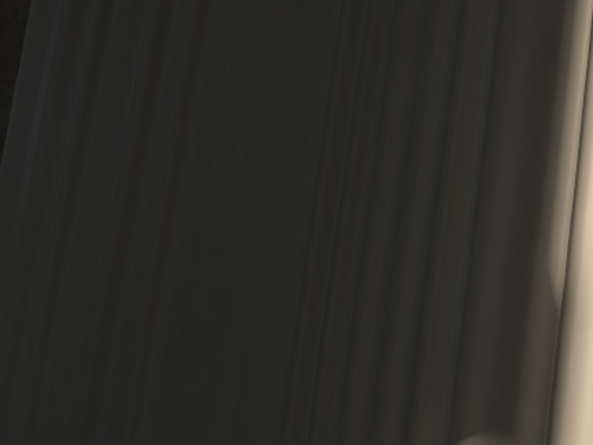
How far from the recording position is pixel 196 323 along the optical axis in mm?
7182

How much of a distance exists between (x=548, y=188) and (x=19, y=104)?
12.9 feet

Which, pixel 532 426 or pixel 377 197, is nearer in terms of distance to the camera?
pixel 532 426

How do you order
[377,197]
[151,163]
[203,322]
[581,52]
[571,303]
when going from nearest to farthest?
[571,303] → [581,52] → [377,197] → [203,322] → [151,163]

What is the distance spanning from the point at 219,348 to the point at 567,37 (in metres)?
2.64

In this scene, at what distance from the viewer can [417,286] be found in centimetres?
644

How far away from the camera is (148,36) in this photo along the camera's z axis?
7.85 meters

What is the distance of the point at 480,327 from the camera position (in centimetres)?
612

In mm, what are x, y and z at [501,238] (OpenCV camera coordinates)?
(1067, 84, 6193)

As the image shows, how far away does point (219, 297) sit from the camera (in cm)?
712

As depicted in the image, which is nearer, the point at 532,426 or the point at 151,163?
the point at 532,426

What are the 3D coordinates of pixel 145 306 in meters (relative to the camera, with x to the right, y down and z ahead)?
(-0.89, 0.51, 7.36)

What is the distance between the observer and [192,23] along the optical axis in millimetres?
7663

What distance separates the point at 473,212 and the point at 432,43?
3.27 feet

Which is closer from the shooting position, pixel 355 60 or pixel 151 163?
pixel 355 60

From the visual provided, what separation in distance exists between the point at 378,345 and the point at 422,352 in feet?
1.07

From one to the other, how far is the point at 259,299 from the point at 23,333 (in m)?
1.87

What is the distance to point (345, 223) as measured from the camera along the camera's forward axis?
6.71 m

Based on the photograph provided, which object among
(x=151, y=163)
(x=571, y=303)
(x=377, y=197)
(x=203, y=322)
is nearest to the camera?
(x=571, y=303)

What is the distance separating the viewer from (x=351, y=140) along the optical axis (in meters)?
6.82

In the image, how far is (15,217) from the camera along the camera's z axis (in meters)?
8.22

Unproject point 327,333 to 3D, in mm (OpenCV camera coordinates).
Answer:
(174, 610, 6607)

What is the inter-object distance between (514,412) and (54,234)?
3.39 m
